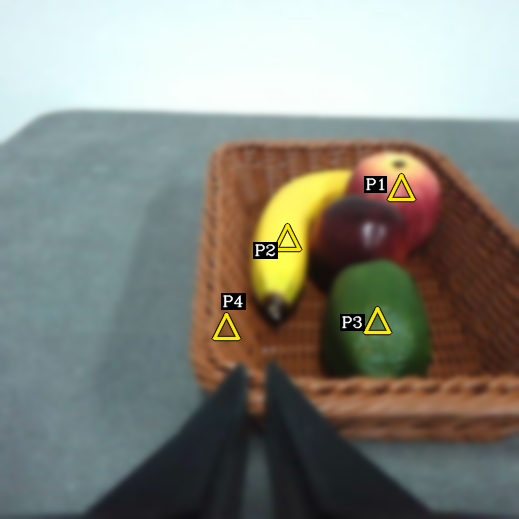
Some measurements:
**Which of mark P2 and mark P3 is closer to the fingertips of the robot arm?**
Mark P3

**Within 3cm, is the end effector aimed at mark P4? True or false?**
False

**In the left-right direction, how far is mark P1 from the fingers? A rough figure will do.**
Right: 10cm

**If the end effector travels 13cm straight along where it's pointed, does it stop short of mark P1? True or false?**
True

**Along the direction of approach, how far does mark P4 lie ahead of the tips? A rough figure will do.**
11cm

